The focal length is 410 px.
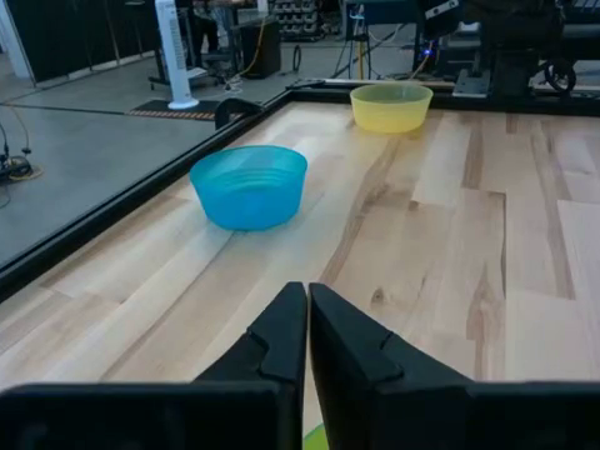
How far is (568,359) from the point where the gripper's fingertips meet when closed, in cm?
26.2

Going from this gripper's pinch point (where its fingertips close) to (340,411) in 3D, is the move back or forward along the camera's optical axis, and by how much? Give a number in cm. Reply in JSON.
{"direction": "back", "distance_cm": 3.6}

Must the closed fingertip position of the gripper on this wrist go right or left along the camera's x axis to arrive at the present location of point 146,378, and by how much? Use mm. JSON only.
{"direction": "left", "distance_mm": 117}

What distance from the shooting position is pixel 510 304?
0.34 m

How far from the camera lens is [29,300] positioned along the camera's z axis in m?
0.36

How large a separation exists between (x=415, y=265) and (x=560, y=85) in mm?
518

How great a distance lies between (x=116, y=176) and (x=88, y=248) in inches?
86.66

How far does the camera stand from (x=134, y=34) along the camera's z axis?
455.7 centimetres

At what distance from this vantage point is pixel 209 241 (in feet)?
1.46

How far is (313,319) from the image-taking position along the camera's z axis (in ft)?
0.29

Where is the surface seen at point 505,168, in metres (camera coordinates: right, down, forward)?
(0.268, -0.074, 0.551)

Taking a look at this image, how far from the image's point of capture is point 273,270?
40.0 cm

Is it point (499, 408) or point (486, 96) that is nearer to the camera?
point (499, 408)

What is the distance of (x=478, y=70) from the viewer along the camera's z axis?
2.549 ft

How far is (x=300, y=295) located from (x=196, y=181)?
357 mm

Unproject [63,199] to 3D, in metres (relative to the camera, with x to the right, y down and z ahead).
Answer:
(-1.349, -0.146, 2.194)

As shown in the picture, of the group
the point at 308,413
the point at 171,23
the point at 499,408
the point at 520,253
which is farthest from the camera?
the point at 171,23

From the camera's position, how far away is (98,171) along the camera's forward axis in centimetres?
249.4

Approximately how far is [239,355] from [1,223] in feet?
8.11

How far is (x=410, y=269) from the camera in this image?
15.37 inches

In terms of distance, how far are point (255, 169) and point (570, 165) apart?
1.339 ft

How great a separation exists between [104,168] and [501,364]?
269.1 centimetres

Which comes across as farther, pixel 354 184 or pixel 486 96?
pixel 486 96

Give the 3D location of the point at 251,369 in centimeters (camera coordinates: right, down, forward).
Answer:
(-0.8, 2.2, 6.2)

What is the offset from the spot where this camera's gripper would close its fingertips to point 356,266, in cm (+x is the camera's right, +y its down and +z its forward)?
(5.2, 2.0, 28.7)

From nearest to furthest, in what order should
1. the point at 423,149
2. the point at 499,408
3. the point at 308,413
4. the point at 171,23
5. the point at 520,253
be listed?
the point at 499,408 → the point at 308,413 → the point at 520,253 → the point at 423,149 → the point at 171,23

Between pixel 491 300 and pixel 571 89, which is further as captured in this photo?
pixel 571 89
